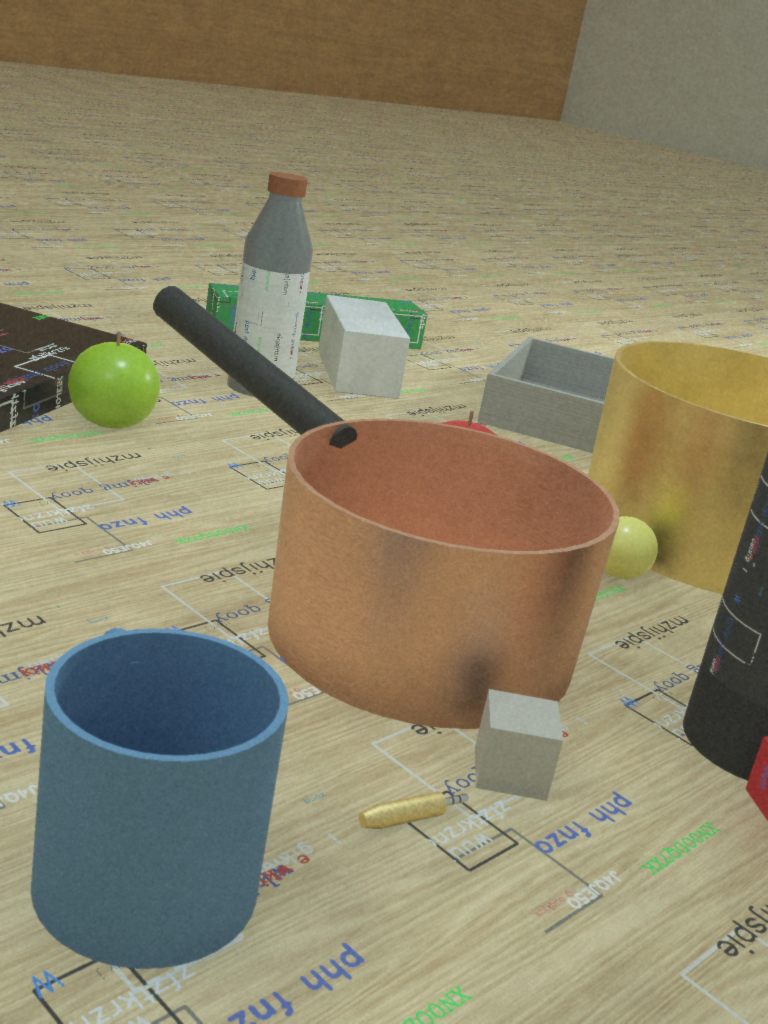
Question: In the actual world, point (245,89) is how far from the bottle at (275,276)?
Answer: 295.2 cm.

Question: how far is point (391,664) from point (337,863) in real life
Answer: 11.3 cm.

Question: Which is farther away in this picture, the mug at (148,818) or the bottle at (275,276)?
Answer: The bottle.

